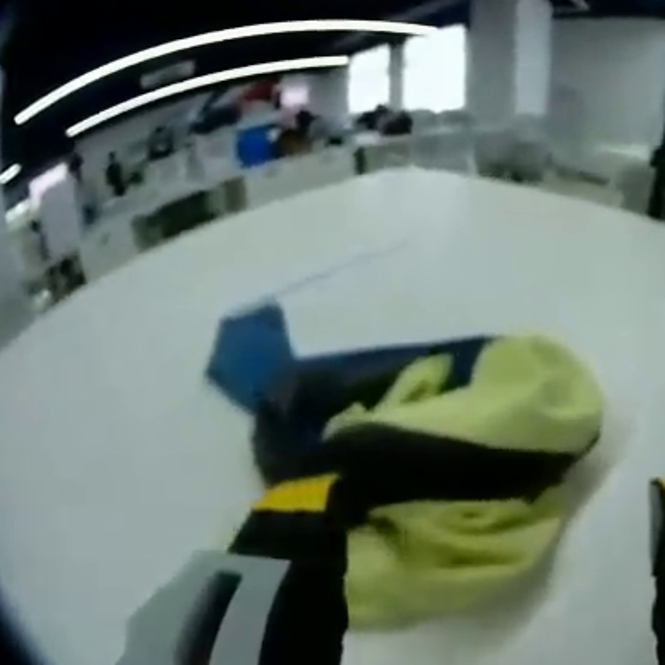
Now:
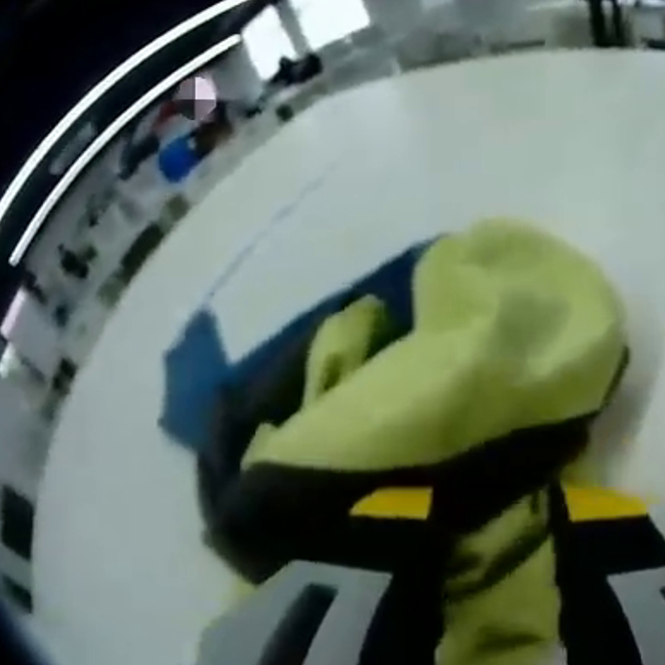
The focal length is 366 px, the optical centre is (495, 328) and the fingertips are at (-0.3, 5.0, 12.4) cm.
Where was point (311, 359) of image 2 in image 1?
[400, 379]
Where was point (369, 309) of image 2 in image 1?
[447, 362]
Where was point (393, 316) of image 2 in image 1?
[459, 375]
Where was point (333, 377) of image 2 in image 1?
[414, 396]
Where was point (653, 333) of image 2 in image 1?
[625, 427]
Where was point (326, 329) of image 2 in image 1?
[419, 364]
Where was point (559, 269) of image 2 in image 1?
[576, 374]
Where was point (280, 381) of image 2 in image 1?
[360, 386]
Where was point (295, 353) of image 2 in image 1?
[382, 372]
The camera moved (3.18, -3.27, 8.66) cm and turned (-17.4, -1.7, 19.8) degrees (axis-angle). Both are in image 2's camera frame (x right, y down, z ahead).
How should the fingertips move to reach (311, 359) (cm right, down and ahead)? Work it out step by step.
In image 1: (400, 379)
Lens distortion: too large to triangulate
Depth ~ 14.6 cm
Right of the camera ~ -8.1 cm
Down from the camera ~ 1.4 cm
From the fingertips = (right, down, depth) - fingertips = (-8.1, 1.4, 14.6) - (-0.3, 5.0, 12.4) = (-7.8, -3.6, 2.2) cm
Would closing now pinch that exact spot? no
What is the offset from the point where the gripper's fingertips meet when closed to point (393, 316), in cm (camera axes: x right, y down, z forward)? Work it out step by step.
In image 1: (459, 375)
Lens distortion: small
Corrected for the turn = (459, 375) rotated by (17.4, 1.7, -19.8) degrees = (469, 273)
Parallax in x = 469 - 393 = 76 px
Pixels from centre = 469 - 495 = -26 px
Depth = (focal length * move right - pixels from centre * move ahead) / parallax = (366 * 3.18 - (-26) * 8.66) / 76 = (1163.88 - (-225.16)) / 76 = 1389.04 / 76 = 18.3 cm
Right of the camera = (x - centre x) * depth / focal length = (393 - 495) * 18.3 / 366 = -5.1 cm
Down from the camera = (y - centre y) * depth / focal length = (316 - 328) * 18.3 / 366 = -0.6 cm
From the fingertips = (right, down, depth) - fingertips = (-5.1, -0.6, 18.3) - (-0.3, 5.0, 12.4) = (-4.8, -5.6, 5.9) cm
Would closing now pinch that exact spot? no
